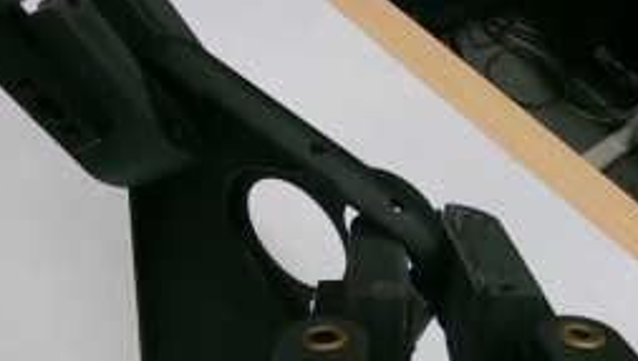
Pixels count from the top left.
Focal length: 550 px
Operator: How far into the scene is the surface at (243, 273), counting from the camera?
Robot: It's about 0.112m away.
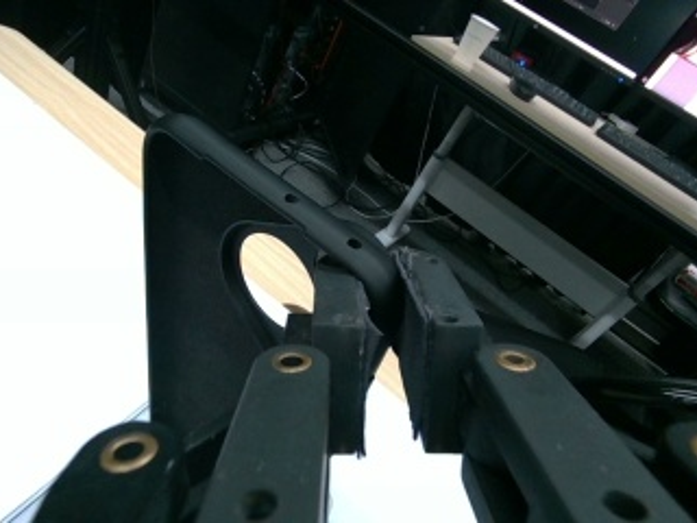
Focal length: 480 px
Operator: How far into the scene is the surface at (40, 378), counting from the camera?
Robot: It's about 0.279m away.
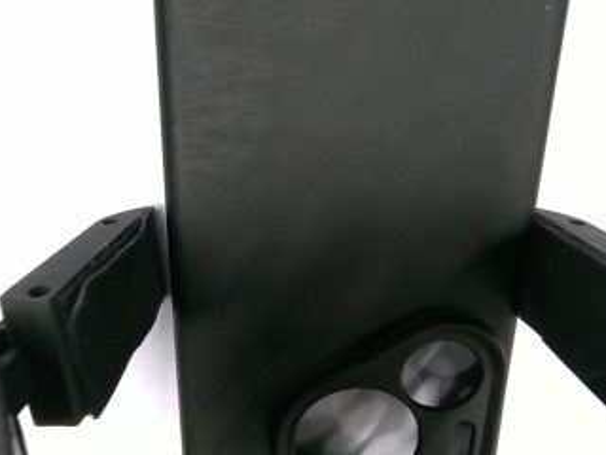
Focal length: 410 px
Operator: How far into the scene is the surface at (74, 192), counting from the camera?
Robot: It's about 0.094m away.
